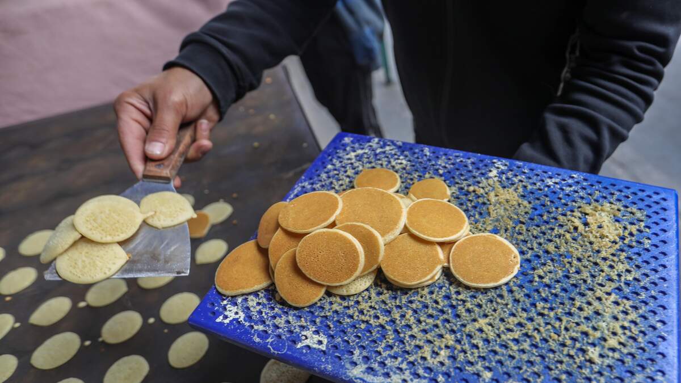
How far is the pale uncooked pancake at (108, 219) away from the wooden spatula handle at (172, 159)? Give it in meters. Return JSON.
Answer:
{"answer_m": 0.105}
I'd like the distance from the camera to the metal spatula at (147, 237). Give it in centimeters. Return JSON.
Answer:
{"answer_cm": 54.6}
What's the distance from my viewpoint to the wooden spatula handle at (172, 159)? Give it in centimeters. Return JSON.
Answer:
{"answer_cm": 61.1}
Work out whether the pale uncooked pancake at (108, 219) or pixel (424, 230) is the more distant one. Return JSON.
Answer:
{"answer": "pale uncooked pancake at (108, 219)"}
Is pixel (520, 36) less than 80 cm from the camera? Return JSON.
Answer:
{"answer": true}
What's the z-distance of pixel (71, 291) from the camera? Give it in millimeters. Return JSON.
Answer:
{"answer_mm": 624}
